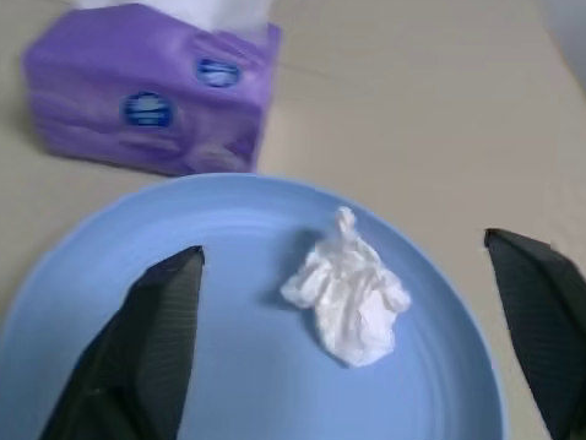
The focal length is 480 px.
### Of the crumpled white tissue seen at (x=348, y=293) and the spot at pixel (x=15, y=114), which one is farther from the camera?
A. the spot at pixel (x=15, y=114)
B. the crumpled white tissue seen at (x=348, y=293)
A

